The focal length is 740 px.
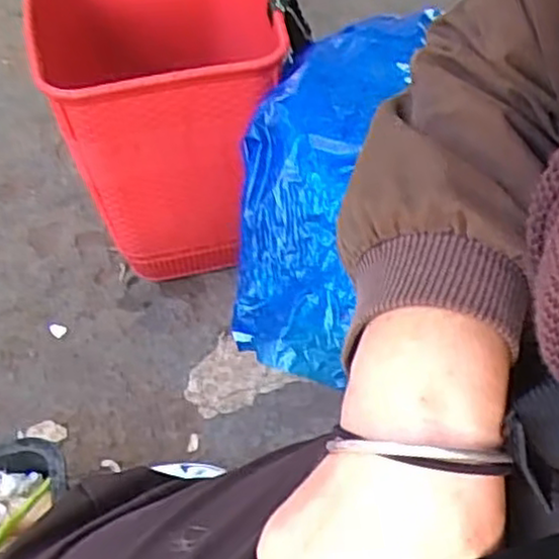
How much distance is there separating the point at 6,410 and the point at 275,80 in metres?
0.513

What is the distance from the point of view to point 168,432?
89.4 cm

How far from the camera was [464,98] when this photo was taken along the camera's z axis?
0.297 metres

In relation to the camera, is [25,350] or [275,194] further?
[25,350]

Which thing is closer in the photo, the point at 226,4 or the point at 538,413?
the point at 538,413

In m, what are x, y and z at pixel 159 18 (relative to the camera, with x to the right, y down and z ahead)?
(-0.168, -0.366, 1.047)

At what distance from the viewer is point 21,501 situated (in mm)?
726

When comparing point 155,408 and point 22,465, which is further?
point 155,408

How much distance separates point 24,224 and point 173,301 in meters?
0.278

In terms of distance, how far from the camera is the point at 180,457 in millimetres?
869

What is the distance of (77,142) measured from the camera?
0.809 m

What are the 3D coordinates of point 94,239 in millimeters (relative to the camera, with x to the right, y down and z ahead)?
(-271, -59, 1097)

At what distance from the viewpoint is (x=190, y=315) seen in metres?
1.003

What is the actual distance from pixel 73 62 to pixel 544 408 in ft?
3.171

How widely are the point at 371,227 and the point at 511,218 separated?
0.053 metres

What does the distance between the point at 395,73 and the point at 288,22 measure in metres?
0.154

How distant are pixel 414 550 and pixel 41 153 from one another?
1.144 metres

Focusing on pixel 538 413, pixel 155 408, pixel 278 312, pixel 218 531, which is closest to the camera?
pixel 538 413

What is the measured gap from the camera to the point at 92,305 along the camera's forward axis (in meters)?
1.021

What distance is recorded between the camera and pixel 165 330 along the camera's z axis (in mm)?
990

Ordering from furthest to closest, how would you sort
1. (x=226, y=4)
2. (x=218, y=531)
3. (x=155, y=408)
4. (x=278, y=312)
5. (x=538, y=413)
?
(x=226, y=4) → (x=155, y=408) → (x=278, y=312) → (x=218, y=531) → (x=538, y=413)

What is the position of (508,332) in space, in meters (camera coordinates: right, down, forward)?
(0.080, 0.018, 0.254)

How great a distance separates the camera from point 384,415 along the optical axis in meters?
0.243
